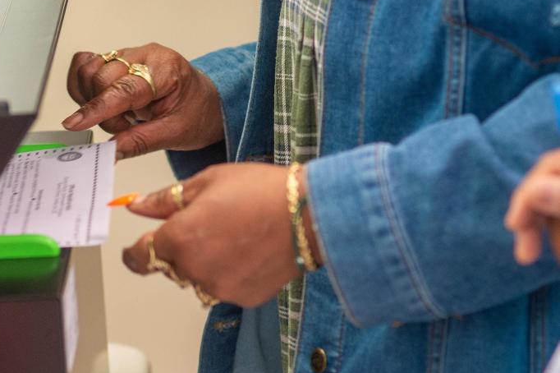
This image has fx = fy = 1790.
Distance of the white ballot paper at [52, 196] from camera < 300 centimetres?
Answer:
Yes.
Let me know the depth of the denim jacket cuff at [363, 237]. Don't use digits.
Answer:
One hundred twenty-four centimetres.
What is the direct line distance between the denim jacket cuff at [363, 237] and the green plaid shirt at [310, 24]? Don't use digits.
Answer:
Twenty-two centimetres.
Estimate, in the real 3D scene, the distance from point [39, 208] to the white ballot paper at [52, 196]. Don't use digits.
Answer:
Two centimetres.
